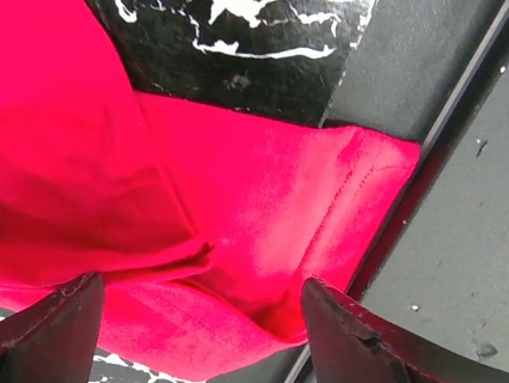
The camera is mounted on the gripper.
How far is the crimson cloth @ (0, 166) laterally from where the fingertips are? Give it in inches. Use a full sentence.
Seen from the wrist camera, the crimson cloth is offset from the fingertips by 2.8 inches left.
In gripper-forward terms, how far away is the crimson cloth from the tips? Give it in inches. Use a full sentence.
Along the gripper's pointing direction, the crimson cloth lies ahead of the fingertips by 1.5 inches.
